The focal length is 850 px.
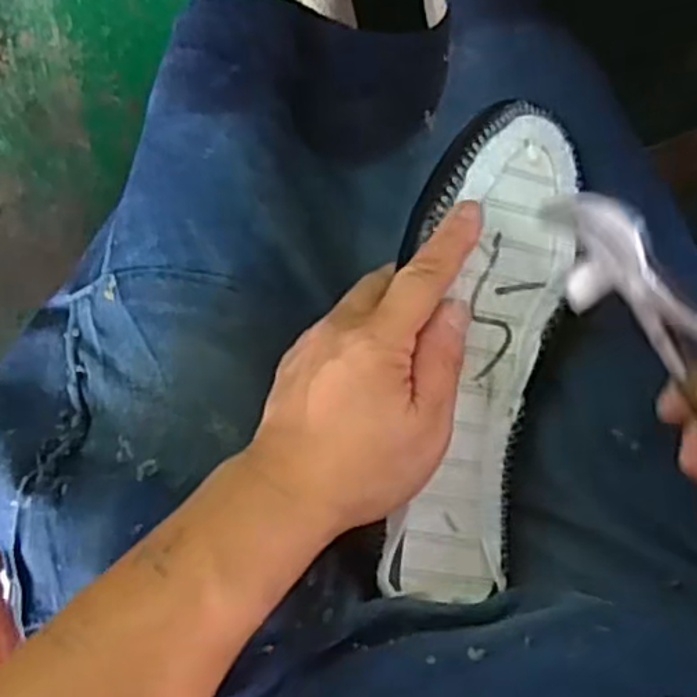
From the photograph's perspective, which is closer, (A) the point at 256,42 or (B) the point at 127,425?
(B) the point at 127,425

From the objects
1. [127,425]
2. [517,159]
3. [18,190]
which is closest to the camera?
[517,159]

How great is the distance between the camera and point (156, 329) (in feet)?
1.519

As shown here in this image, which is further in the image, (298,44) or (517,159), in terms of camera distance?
(298,44)

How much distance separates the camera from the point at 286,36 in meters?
0.553

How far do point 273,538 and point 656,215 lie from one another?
0.266m

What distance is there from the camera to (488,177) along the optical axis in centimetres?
40.6

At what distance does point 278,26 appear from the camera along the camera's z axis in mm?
552

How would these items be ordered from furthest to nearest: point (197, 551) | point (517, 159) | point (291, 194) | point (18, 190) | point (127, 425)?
point (18, 190) > point (291, 194) > point (127, 425) > point (517, 159) > point (197, 551)

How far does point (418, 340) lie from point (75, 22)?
2.833 ft

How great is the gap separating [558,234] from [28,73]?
861mm

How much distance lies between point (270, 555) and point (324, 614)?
60 millimetres

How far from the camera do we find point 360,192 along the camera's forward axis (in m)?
0.542

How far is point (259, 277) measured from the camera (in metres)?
0.471

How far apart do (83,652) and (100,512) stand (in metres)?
0.096

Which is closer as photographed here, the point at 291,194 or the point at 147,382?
the point at 147,382

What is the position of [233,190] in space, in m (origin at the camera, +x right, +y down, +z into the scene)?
(-0.066, -0.091, 0.478)

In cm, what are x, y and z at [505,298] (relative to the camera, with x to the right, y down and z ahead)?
(7.4, -2.4, 40.7)

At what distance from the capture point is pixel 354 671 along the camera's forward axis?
0.383m

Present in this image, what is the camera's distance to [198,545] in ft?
1.151

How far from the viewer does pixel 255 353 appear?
0.464 metres

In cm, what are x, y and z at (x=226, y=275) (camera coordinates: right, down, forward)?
(-6.8, -4.0, 46.7)

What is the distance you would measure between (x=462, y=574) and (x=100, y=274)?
0.868ft
